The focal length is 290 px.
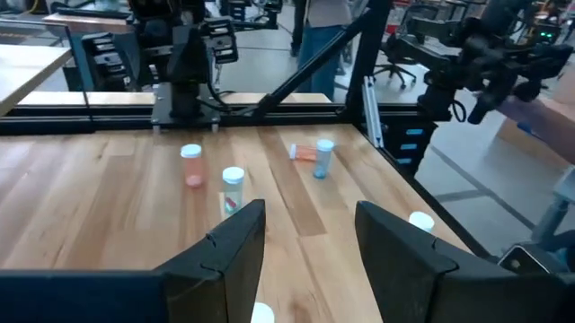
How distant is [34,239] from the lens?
32.4cm

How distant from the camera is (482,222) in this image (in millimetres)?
1701

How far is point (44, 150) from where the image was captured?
18.12 inches

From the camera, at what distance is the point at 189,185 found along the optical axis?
0.430m

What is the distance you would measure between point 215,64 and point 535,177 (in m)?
2.705

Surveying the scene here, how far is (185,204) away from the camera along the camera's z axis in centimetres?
39.7

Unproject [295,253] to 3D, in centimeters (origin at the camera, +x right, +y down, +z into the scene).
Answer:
(0.7, 10.8, 35.0)

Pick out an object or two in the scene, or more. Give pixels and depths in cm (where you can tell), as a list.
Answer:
- white-capped bottle [262, 315]
- pink bottle [190, 166]: 40.5 cm

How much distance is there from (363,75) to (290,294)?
1.530ft

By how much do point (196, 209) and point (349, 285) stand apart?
0.713 feet

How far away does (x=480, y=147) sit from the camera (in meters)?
2.523

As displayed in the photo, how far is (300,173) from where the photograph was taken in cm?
48.6

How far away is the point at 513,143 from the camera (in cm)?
266.5

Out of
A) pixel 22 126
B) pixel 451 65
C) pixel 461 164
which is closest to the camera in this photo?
pixel 22 126

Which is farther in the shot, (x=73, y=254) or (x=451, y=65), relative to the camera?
(x=451, y=65)

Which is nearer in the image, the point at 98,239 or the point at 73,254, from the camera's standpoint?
the point at 73,254

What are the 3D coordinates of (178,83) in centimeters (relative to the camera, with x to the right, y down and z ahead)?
(-20.1, -14.5, 52.5)

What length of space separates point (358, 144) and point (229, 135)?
0.257 m
